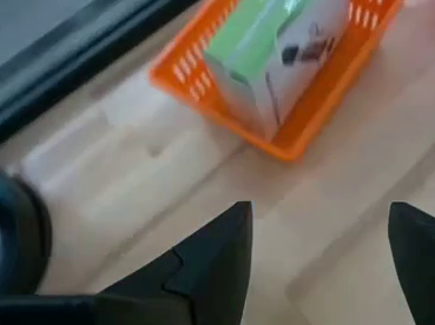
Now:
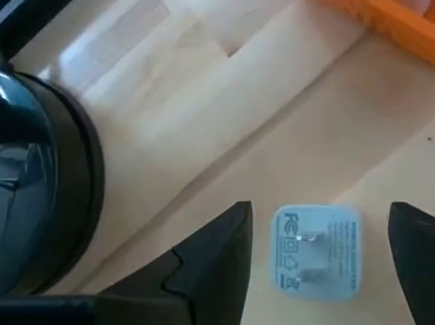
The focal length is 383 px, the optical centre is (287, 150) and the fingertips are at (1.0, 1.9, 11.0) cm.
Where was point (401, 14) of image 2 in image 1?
[246, 133]
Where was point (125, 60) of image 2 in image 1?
[78, 159]
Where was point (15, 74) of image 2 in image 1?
out of view
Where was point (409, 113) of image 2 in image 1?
[270, 192]
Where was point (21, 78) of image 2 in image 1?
out of view
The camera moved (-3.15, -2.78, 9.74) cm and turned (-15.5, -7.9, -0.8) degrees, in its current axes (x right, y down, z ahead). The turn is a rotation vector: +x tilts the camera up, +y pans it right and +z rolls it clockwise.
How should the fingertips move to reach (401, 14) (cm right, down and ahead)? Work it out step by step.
Match in image 1: (246, 133)
Lens distortion: small
Without the rotation = (246, 133) rotated by (15.5, 7.9, 0.8) degrees = (300, 25)
Parallax in x = 300 - 401 = -101 px
Pixels from centre = 300 - 287 = 13 px
Depth = (focal length · move right - pixels from centre · move ahead) / parallax = (383 · (-3.15) - 13 · 9.74) / (-101) = (-1206.45 - 126.62) / (-101) = -1333.07 / (-101) = 13.2 cm
Right of the camera = (x - centre x) · depth / focal length = (401 - 287) · 13.2 / 383 = 3.9 cm
Down from the camera = (y - centre y) · depth / focal length = (14 - 150) · 13.2 / 383 = -4.7 cm
From the fingertips = (right, down, depth) - fingertips = (3.9, -4.7, 13.2) - (1.0, 1.9, 11.0) = (2.9, -6.6, 2.2) cm
Between the fingers? no
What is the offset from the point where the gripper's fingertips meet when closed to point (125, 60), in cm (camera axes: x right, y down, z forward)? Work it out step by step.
Match in image 1: (78, 159)
Lens distortion: small, but there's too little parallax to triangulate reliably
Estimated depth ≈ 22.4 cm
Right of the camera = (x - centre x) · depth / focal length = (125 - 287) · 22.4 / 383 = -9.5 cm
Down from the camera = (y - centre y) · depth / focal length = (60 - 150) · 22.4 / 383 = -5.3 cm
From the fingertips = (right, down, depth) - fingertips = (-9.5, -5.3, 22.4) - (1.0, 1.9, 11.0) = (-10.5, -7.2, 11.4) cm
Between the fingers? no
